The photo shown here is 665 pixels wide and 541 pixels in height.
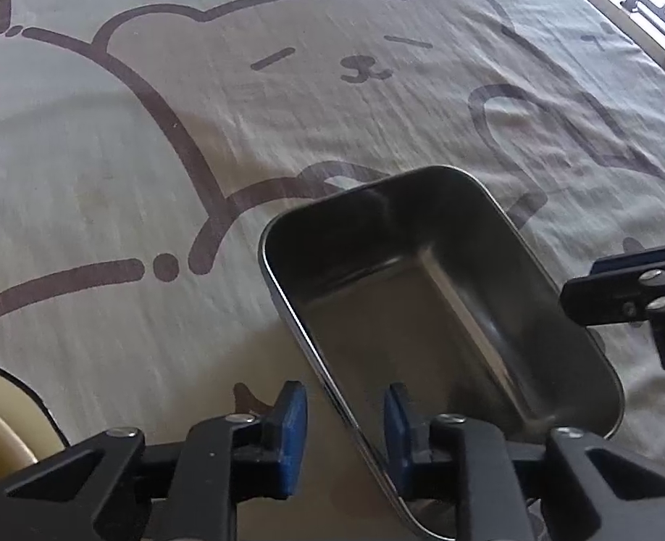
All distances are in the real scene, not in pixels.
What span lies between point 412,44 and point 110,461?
1.193 feet

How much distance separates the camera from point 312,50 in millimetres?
347

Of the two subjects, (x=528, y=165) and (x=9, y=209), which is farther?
(x=528, y=165)

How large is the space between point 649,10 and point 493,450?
2.770 meters

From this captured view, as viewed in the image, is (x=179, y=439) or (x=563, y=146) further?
(x=563, y=146)

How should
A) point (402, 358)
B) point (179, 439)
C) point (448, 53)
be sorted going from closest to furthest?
point (179, 439) → point (402, 358) → point (448, 53)

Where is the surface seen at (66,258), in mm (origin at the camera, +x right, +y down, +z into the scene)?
(-127, -6, 237)

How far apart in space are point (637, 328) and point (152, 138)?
295mm

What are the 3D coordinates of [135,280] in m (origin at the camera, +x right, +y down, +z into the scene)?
(-0.091, 0.005, 0.239)

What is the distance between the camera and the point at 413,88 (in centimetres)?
34.4

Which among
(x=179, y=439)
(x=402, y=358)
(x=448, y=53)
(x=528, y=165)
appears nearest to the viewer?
(x=179, y=439)

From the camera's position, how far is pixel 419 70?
1.167ft

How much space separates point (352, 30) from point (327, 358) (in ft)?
0.826

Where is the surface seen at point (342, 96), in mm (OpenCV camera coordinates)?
(6, -109, 328)

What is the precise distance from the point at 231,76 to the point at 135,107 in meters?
0.064

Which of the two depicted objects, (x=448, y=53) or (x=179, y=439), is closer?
(x=179, y=439)

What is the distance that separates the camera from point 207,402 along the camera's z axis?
0.713 ft

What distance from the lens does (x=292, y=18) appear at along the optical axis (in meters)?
0.364

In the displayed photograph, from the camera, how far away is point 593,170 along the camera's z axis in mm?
338

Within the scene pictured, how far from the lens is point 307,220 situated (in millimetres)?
206

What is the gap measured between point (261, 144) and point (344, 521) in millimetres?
198

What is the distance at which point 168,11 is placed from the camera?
13.70 inches

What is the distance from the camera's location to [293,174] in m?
0.285
